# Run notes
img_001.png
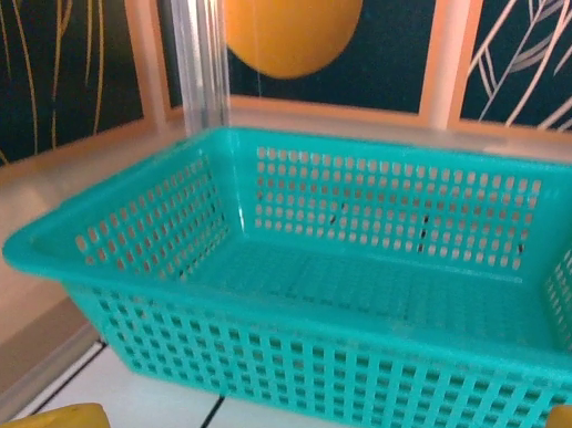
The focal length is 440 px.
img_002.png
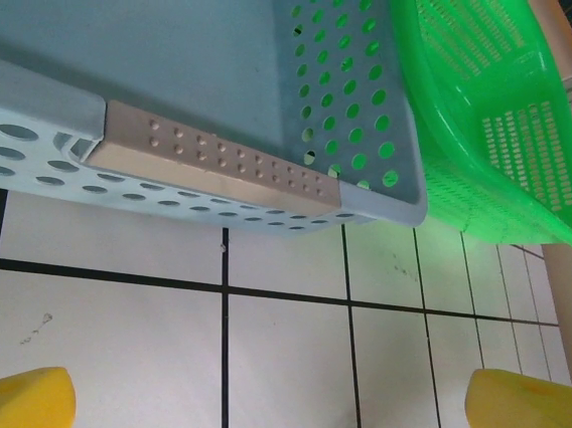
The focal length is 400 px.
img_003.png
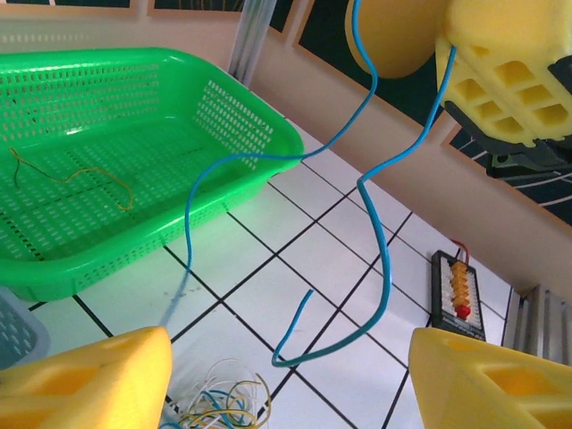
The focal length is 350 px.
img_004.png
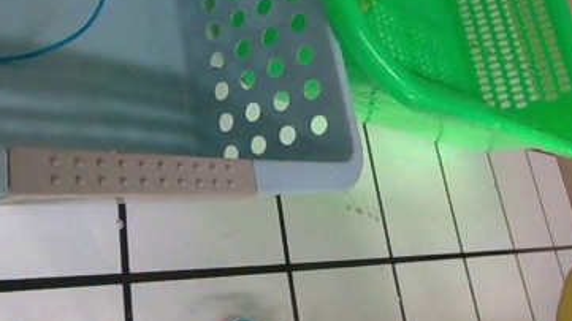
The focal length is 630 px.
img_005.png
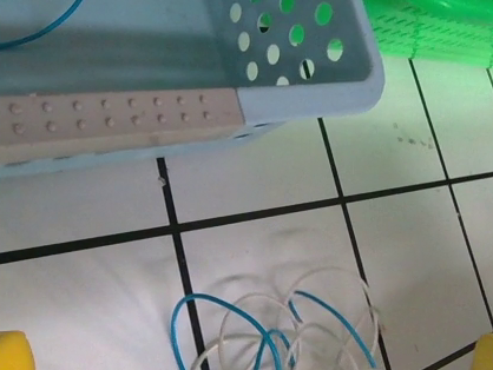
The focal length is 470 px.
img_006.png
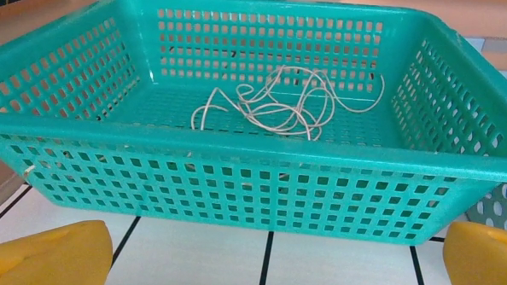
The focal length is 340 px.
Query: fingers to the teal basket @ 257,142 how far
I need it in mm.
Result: 70 millimetres from the fingertips.
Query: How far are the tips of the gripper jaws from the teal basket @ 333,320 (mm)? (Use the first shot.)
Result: 83 millimetres away.
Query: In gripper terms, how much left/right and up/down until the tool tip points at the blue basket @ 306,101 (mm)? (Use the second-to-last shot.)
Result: 16 millimetres right and 33 millimetres up should do it.
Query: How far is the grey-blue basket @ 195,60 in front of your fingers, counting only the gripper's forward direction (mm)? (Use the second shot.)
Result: 169 millimetres forward.
